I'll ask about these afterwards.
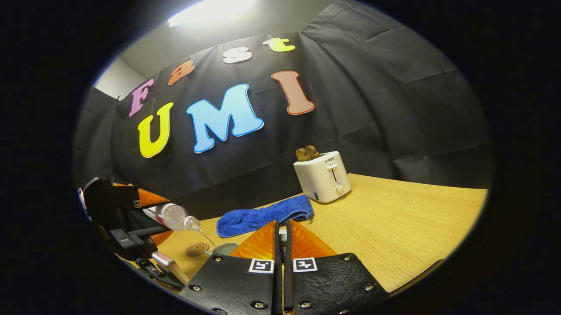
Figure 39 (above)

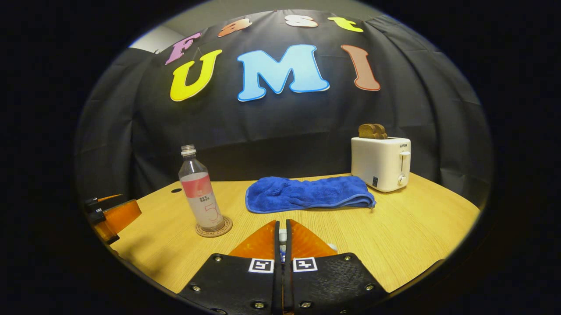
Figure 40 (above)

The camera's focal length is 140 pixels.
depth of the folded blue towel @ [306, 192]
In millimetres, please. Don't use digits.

three hundred fifty-one millimetres

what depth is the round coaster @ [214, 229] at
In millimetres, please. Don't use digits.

two hundred twenty-four millimetres

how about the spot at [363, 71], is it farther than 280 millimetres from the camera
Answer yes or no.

yes

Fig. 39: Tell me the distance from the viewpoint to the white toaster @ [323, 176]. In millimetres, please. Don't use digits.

four hundred five millimetres

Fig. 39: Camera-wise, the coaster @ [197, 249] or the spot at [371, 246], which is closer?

the spot at [371, 246]

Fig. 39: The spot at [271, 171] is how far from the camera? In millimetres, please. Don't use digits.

six hundred forty-six millimetres

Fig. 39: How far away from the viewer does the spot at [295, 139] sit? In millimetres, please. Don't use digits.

six hundred seventy-seven millimetres

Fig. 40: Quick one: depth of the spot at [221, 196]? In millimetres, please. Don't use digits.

four hundred twenty-five millimetres

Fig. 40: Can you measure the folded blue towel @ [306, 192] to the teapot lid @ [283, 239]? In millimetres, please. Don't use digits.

two hundred sixty-two millimetres

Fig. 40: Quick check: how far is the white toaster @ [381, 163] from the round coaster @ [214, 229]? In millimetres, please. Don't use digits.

four hundred thirty-three millimetres

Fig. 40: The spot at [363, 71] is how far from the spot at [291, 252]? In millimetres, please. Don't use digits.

seven hundred ninety-nine millimetres

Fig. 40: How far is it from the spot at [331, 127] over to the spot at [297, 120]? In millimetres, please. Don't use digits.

one hundred thirty-nine millimetres

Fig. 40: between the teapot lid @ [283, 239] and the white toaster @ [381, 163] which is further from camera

the white toaster

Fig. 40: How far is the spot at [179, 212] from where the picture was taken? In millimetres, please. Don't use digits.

two hundred ninety-seven millimetres

